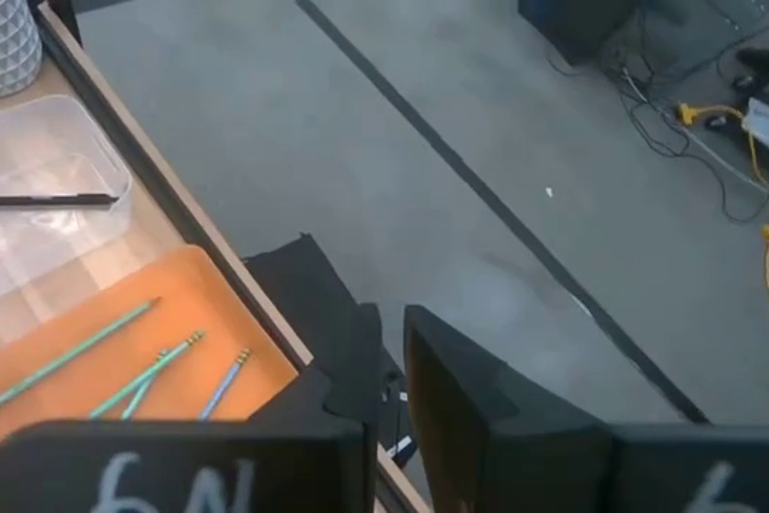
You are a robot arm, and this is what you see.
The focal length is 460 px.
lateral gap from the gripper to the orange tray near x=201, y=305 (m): 0.154 to the left
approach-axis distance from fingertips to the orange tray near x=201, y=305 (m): 0.337
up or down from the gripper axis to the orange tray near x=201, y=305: down
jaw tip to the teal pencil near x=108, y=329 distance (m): 0.415
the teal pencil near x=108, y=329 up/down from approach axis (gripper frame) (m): 0.171 down
